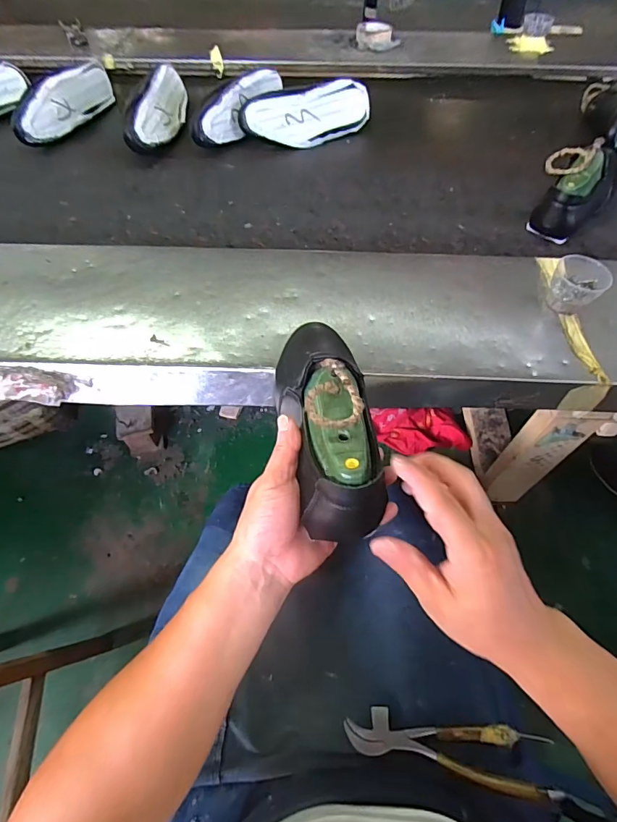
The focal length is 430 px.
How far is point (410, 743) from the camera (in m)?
0.406
